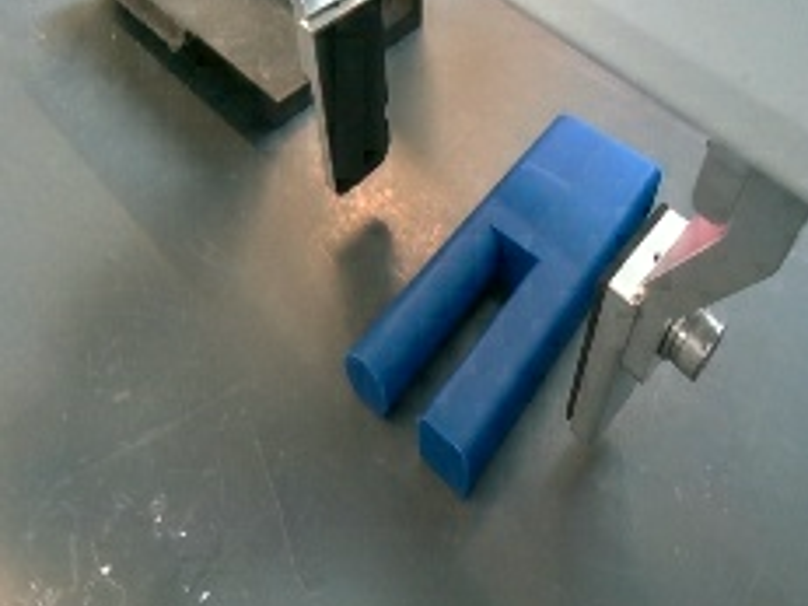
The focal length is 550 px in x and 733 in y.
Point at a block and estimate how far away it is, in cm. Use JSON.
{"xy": [564, 215], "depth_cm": 15.6}
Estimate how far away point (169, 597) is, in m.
0.12
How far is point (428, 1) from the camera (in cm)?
24.3
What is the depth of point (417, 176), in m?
0.19
